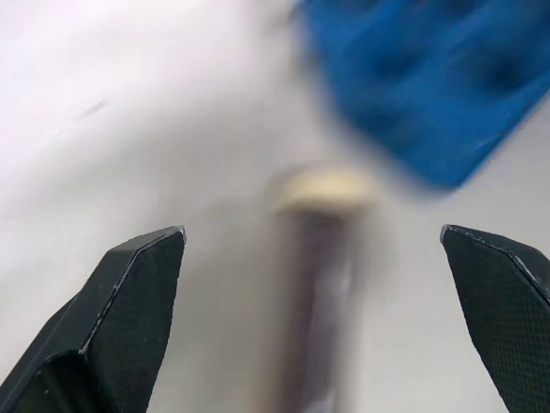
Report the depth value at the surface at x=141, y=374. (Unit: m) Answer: About 0.073 metres
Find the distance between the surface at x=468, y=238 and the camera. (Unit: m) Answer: About 0.088 metres
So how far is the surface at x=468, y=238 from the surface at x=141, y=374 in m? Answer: About 0.078 metres
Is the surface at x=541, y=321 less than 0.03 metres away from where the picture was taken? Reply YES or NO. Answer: NO
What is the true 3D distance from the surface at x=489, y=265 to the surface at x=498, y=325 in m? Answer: About 0.013 metres
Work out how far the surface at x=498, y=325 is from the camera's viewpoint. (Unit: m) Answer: About 0.076 metres
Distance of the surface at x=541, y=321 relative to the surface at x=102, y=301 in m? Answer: About 0.076 metres
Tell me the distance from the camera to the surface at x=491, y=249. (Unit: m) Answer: About 0.078 metres
